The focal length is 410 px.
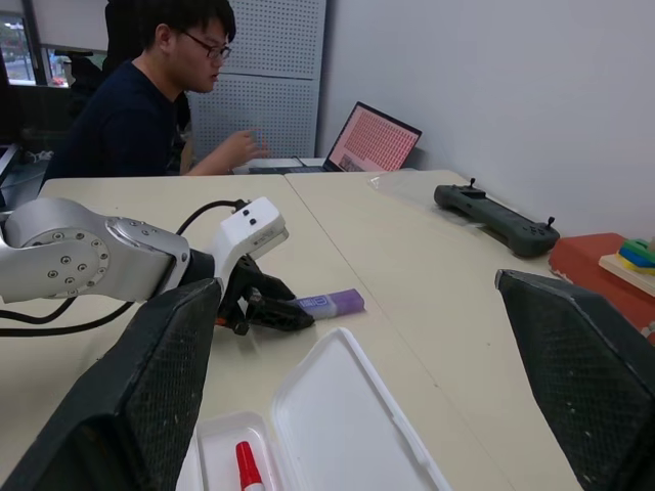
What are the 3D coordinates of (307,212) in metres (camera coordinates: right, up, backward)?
(-0.027, 0.056, -0.654)

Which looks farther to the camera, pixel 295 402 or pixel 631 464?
pixel 295 402

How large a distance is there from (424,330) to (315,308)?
4.63 inches

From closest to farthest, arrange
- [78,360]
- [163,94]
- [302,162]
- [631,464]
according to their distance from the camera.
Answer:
1. [631,464]
2. [78,360]
3. [163,94]
4. [302,162]

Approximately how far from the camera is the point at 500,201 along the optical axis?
2.610 feet

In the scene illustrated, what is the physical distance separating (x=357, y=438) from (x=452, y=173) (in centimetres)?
75.1

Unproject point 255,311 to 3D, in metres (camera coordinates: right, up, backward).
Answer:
(-0.060, -0.056, -0.348)

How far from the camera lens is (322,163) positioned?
4.457 feet

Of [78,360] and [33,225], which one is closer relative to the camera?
[33,225]

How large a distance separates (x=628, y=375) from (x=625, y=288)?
19.76 inches

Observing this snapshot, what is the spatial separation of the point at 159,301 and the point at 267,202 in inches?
10.96

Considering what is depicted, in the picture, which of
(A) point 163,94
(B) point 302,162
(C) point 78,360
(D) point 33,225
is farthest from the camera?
(B) point 302,162

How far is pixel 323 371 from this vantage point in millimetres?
278

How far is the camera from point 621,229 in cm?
60.7

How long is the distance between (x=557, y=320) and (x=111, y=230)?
27.9 centimetres

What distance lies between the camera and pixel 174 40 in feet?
2.75

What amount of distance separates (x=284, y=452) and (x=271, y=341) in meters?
0.12

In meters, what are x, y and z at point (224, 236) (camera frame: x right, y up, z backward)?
(-0.085, 0.009, -0.342)

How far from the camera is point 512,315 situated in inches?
3.78

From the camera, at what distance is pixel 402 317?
0.44 metres

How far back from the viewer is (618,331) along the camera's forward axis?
0.07 meters

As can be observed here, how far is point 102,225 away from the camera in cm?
27.5

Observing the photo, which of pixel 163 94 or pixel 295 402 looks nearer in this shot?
pixel 295 402
